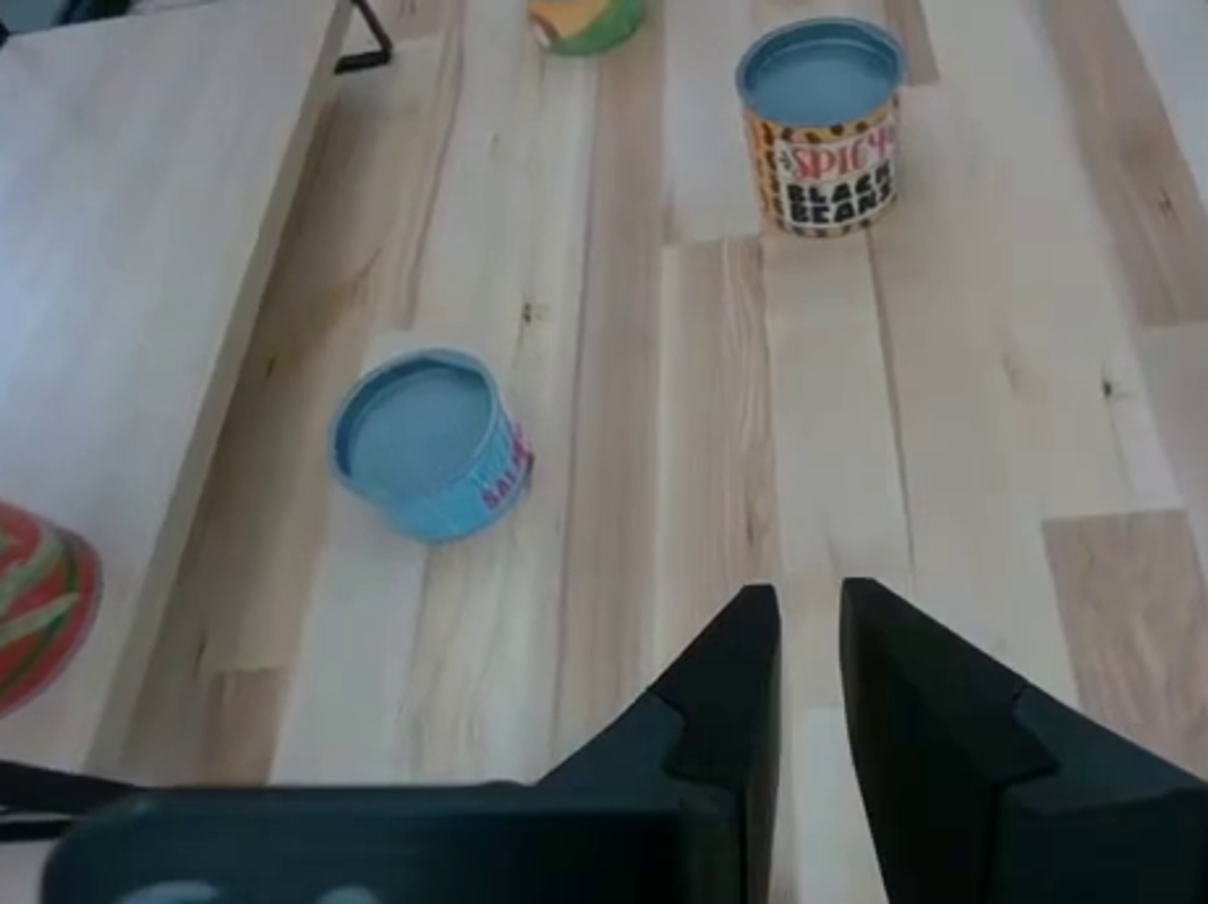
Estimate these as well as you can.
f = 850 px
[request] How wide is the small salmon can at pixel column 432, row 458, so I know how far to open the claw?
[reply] 6.1 cm
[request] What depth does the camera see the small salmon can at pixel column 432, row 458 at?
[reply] 30.7 cm
